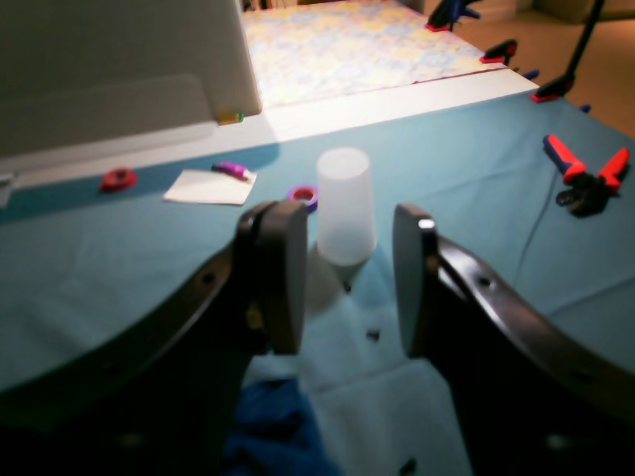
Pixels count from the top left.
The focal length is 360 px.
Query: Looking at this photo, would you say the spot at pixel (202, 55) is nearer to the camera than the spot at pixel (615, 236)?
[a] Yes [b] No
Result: [b]
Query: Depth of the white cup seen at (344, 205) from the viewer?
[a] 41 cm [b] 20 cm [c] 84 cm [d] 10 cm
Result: [a]
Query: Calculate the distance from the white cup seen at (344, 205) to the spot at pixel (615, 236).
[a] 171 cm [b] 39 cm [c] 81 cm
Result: [b]
